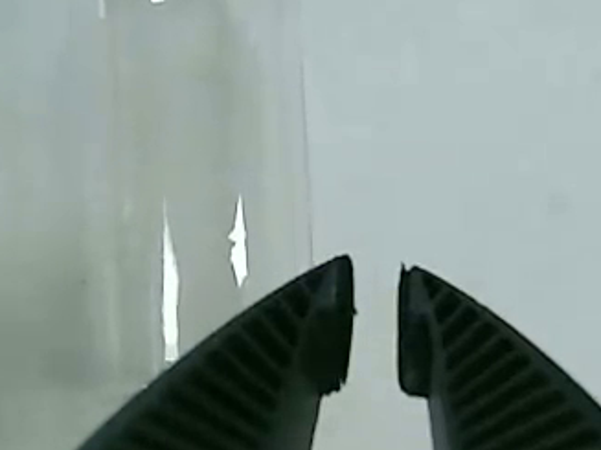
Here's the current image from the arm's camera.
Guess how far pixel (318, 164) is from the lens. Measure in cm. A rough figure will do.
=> Approximately 20 cm
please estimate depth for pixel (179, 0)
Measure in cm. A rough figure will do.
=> Approximately 20 cm
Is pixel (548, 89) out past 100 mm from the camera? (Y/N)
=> Y
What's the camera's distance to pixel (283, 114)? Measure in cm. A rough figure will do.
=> Approximately 20 cm
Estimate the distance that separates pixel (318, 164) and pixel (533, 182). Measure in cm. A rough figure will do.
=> Approximately 6 cm
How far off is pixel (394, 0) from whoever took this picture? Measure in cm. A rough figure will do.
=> Approximately 21 cm
